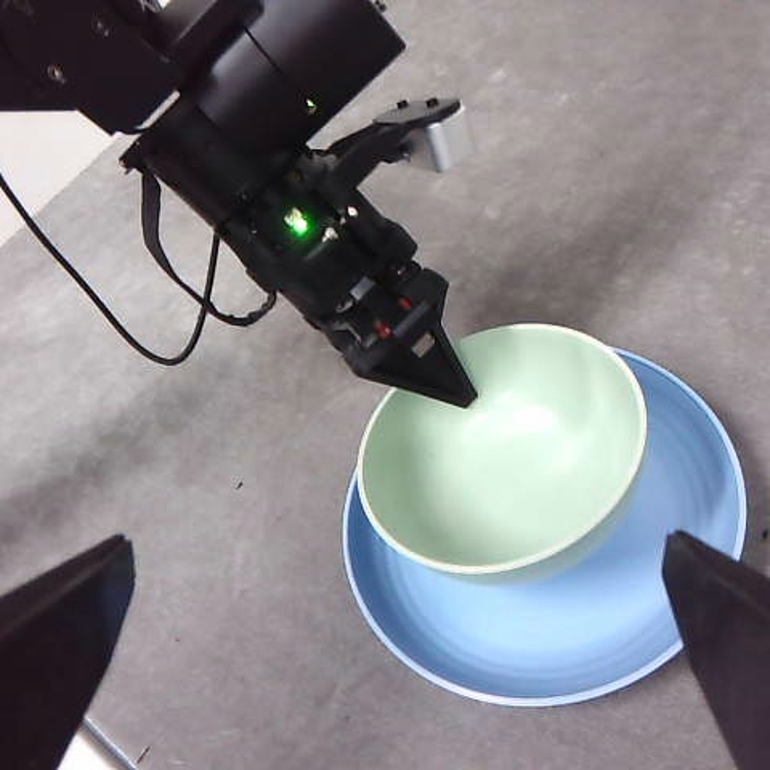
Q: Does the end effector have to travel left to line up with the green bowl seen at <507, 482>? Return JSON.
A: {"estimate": false}
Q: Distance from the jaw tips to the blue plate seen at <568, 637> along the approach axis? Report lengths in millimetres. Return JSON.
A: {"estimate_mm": 166}
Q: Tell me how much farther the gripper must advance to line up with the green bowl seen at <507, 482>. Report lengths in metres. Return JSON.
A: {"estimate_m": 0.218}
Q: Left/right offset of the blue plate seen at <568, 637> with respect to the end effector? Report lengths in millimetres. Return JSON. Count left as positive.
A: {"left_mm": -78}
